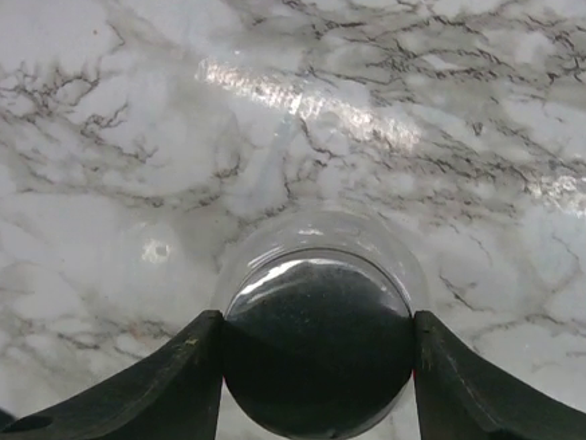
Q: From where the camera sits, does the surface at (258, 43) lie nearer than the surface at (533, 102)?
A: No
Q: From where the camera sits, does the surface at (266, 321) lie nearer than the surface at (66, 290)?
A: Yes
Q: From where the camera sits, does the surface at (3, 353) lie nearer than the surface at (284, 8)?
A: No
Q: Find the distance between the surface at (128, 153) and the camera. [cm]
A: Roughly 32.3 centimetres
Q: How far is the surface at (3, 353) located from the surface at (266, 321)? [cm]
A: Roughly 28.9 centimetres
